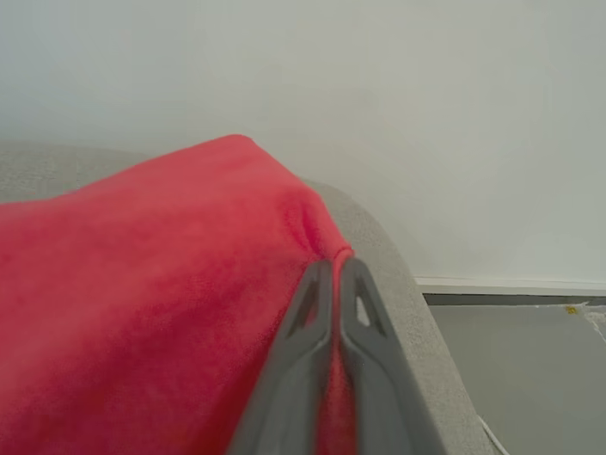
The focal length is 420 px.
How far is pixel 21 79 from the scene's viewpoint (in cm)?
32.2

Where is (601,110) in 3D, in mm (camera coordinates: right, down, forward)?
(299, -119, 395)

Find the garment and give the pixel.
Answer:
(60, 333)

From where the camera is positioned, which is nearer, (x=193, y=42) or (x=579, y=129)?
(x=193, y=42)

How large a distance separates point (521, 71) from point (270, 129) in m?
0.224

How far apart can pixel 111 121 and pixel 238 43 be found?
0.382 feet

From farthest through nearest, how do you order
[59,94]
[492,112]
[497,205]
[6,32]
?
[497,205] → [492,112] → [59,94] → [6,32]

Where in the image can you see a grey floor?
(558, 384)

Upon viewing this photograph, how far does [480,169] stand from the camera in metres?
0.422

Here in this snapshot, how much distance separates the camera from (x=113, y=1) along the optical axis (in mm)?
296

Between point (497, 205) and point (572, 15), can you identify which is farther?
point (497, 205)

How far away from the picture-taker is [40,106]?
0.335 m

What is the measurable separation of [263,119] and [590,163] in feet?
1.206

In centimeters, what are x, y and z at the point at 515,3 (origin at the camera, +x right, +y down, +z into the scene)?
(16.5, -17.5, 32.0)

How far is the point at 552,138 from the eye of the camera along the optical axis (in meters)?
0.408

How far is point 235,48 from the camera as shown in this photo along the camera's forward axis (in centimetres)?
32.3

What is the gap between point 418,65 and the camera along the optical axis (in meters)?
0.344

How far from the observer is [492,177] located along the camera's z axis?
43.0 cm

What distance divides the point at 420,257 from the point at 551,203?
0.172m
